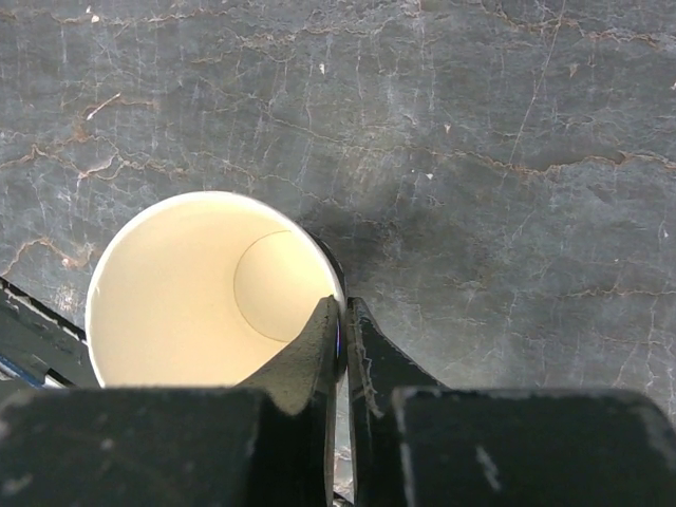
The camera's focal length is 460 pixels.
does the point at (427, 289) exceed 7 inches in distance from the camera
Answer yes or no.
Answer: yes
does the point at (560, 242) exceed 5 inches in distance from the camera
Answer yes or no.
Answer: yes
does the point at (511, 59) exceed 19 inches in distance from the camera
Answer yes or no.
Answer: no
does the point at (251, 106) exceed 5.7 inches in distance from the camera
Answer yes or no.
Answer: yes
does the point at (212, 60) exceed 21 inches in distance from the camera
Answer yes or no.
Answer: no
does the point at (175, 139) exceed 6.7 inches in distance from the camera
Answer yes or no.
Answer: yes
